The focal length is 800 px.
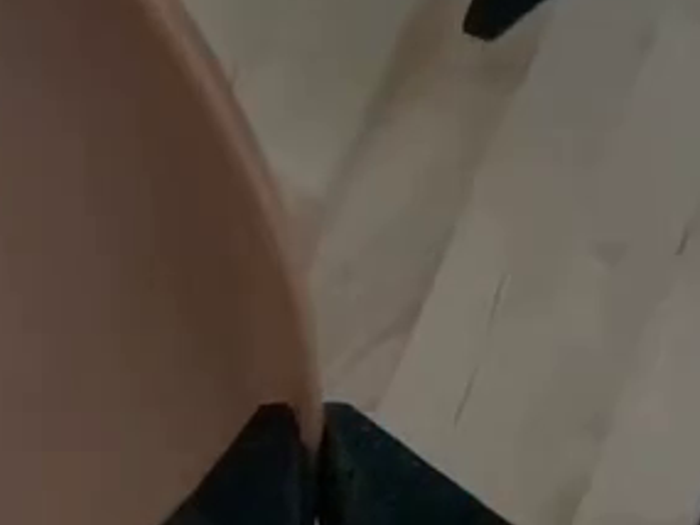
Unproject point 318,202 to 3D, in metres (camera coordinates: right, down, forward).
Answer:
(-0.012, -0.021, 0.284)

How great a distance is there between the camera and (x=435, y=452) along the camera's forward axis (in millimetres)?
295

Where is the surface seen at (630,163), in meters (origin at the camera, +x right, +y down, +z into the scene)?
(0.113, -0.040, 0.348)

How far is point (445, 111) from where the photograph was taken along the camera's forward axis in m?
0.311

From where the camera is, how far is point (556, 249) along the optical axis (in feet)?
1.074

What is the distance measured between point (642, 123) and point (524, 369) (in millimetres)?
119

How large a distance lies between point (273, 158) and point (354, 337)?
0.069 m

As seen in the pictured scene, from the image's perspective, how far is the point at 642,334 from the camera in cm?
34.2

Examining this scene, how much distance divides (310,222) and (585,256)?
120 millimetres

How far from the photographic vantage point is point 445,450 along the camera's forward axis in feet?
0.973

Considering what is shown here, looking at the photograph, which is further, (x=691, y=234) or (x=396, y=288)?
(x=691, y=234)

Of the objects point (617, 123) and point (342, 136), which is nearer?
point (342, 136)

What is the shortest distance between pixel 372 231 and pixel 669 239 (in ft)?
0.455

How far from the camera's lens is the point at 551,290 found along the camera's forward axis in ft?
1.064

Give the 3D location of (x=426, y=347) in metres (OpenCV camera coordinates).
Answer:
(0.027, 0.031, 0.297)

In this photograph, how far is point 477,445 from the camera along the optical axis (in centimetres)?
30.2

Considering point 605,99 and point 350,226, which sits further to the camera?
point 605,99

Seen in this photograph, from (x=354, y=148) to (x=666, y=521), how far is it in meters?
0.200

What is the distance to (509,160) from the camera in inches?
12.68

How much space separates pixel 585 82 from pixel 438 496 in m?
0.295

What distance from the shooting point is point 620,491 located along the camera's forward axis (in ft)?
1.080
